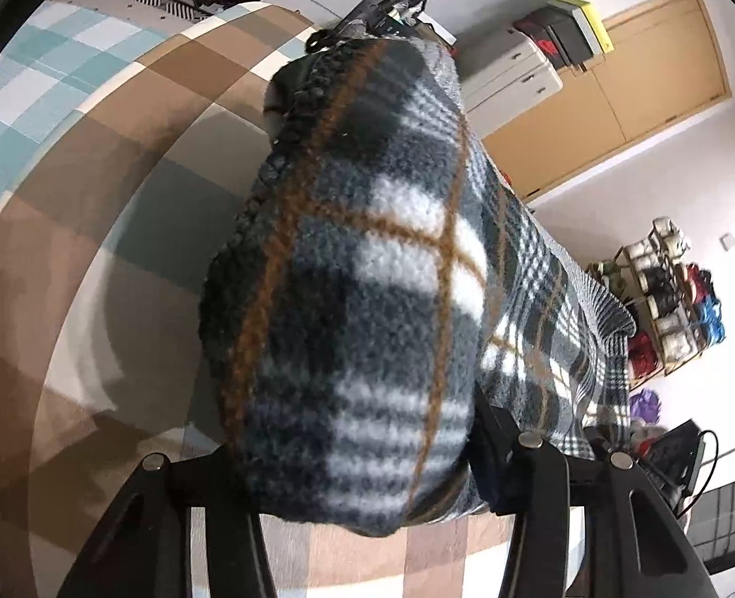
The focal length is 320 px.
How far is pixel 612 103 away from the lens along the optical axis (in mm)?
1177

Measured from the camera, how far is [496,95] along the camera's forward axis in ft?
3.345

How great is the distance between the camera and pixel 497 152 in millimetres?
1687

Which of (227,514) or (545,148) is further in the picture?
(545,148)

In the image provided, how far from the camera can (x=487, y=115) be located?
43.72 inches

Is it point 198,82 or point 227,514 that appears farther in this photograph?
point 198,82

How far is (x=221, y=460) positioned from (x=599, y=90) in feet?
6.781

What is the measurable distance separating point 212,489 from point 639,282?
61.18 inches

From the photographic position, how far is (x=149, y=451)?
0.095 metres

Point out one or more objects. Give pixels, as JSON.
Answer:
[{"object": "tabletop", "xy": [123, 162]}, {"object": "fleece garment", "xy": [355, 278]}]

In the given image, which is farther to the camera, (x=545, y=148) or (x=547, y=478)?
(x=545, y=148)

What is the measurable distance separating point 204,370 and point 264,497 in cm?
8.3

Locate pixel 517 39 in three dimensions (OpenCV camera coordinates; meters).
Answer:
(0.552, -0.999, 0.831)

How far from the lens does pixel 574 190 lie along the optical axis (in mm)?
1755

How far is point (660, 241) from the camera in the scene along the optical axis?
100.7 centimetres

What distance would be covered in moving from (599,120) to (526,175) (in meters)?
0.633

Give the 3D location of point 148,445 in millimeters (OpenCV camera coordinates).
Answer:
(-87, 57, 96)

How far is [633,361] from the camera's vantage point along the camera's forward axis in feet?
3.246
